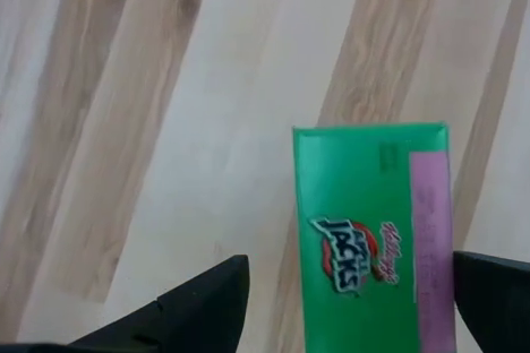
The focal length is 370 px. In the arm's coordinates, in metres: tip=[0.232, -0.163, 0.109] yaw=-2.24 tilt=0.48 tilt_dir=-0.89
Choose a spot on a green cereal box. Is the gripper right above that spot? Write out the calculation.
Green cereal box: pixel (374, 255)
Going straight down, the gripper lands at: (348, 271)
Gap right in the picture ≈ 0.003 m
Gap up in the picture ≈ 0.005 m
Picture right, in the arm's axes = (cos(yaw), sin(yaw)) = (cos(-2.24), sin(-2.24)) = (-0.620, -0.784)
Picture up, in the arm's axes = (-sin(yaw), cos(yaw)) = (0.784, -0.620)
Move = gap right × picture right + gap up × picture up = 0.003 × (-0.620, -0.784) + 0.005 × (0.784, -0.620) = (0.002, -0.005) m
Goal = tip + move = (0.232, -0.163) + (0.002, -0.005) = (0.234, -0.168) m
Length of the move = √(0.002² + (-0.005)²) = 0.005 m
Lined up (within 0.02 m)? 0.005 < 0.02, so yes
